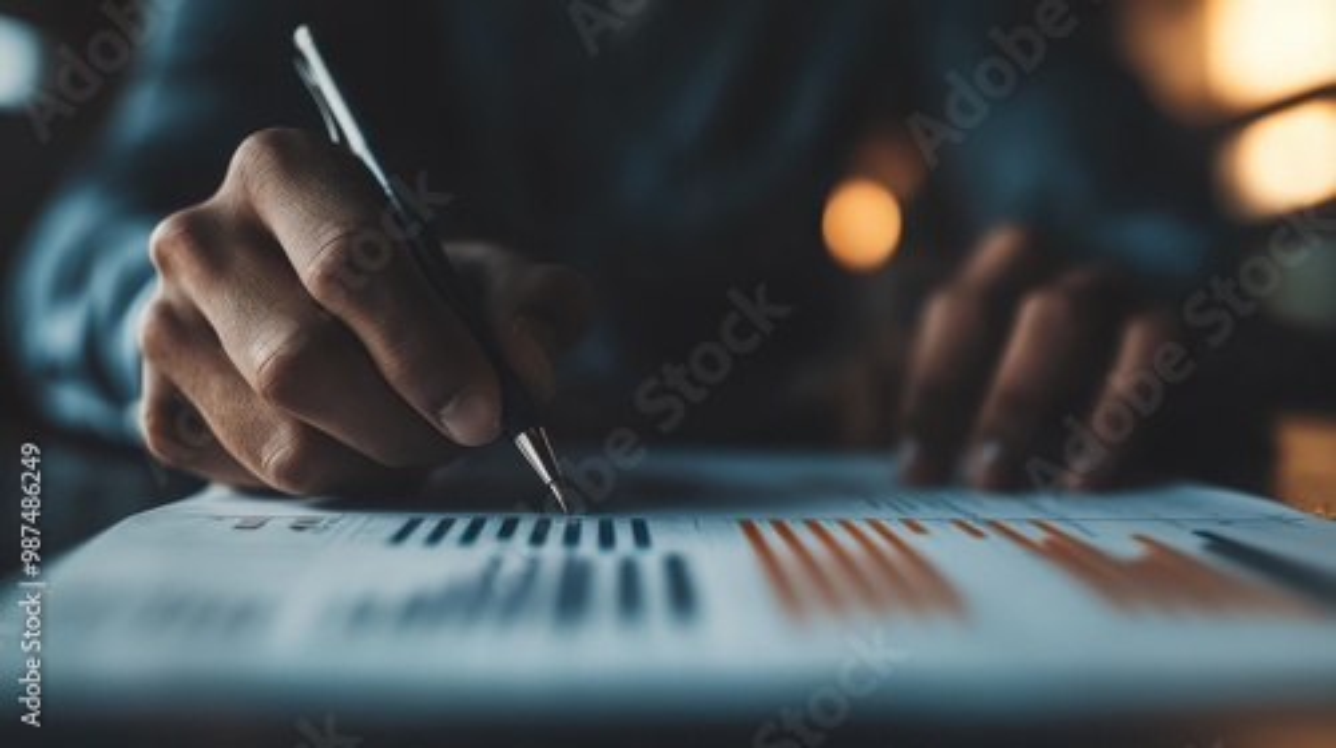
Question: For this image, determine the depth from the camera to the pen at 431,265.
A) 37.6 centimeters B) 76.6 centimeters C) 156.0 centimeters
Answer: A

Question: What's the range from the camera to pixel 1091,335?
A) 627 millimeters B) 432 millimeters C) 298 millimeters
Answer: B

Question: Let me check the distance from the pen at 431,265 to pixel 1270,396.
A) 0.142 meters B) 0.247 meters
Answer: B

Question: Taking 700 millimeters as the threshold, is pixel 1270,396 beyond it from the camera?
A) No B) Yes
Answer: A

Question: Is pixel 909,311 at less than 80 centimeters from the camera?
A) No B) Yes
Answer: B

